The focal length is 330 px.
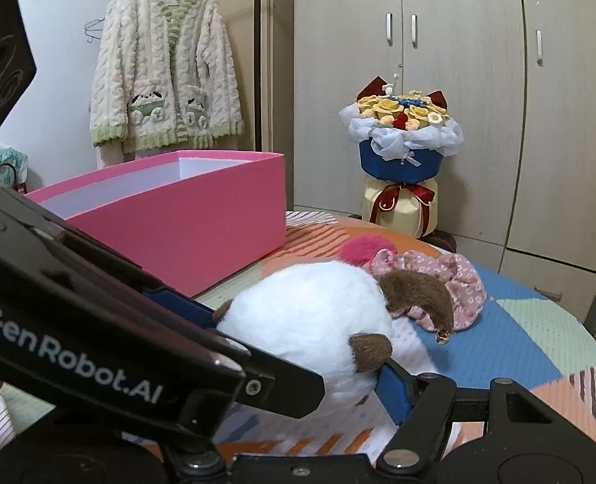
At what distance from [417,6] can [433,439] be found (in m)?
1.05

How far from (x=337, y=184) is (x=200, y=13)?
0.83m

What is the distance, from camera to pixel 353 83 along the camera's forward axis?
932 millimetres

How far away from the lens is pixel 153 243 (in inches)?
9.97

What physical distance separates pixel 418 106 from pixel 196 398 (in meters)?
0.77

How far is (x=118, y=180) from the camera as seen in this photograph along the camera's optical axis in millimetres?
408

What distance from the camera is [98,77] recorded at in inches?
33.53

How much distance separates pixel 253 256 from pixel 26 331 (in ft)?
1.06

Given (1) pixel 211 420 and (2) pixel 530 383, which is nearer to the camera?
(1) pixel 211 420

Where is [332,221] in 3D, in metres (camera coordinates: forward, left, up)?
(0.528, -0.054, 0.033)

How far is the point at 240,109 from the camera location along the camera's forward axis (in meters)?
1.18

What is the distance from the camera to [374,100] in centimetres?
72.8

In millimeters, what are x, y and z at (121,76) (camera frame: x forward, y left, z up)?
(876, 550, 545)

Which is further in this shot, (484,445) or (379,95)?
(379,95)

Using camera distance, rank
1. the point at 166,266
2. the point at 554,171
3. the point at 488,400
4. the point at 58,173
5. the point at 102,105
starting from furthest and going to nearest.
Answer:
the point at 58,173 > the point at 102,105 > the point at 554,171 > the point at 166,266 > the point at 488,400

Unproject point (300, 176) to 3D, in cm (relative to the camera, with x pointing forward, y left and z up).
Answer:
(112.3, -0.8, 22.2)

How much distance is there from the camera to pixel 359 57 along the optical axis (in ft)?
2.93

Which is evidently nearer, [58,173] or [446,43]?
[446,43]

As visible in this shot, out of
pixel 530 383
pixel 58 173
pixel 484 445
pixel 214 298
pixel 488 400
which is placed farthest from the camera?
pixel 58 173

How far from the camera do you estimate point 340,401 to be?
121 mm

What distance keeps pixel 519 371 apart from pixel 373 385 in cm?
17.0

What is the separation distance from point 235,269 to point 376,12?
0.91 meters

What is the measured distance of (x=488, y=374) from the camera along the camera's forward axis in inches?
8.19
